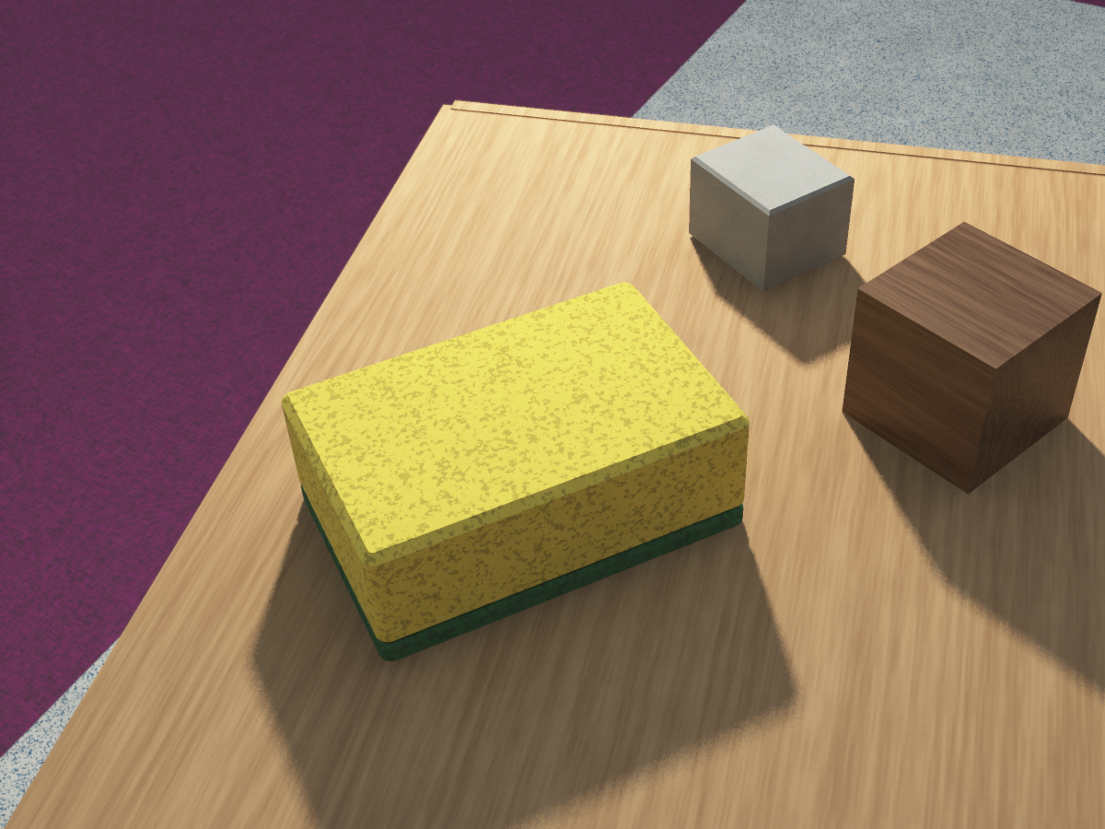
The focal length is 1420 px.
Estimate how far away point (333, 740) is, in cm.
30.9
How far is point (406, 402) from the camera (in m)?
0.335
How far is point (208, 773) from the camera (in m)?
0.304
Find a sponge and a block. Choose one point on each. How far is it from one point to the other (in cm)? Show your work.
Sponge: pixel (515, 465), depth: about 31.8 cm
Block: pixel (967, 354), depth: about 33.1 cm
Offset in the image plane: about 10.8 cm
Depth offset = 33.1 - 31.8 = 1.3 cm
Distance = sqrt(offset in the image plane^2 + depth offset^2) = sqrt(10.8^2 + 1.3^2) = 10.9 cm
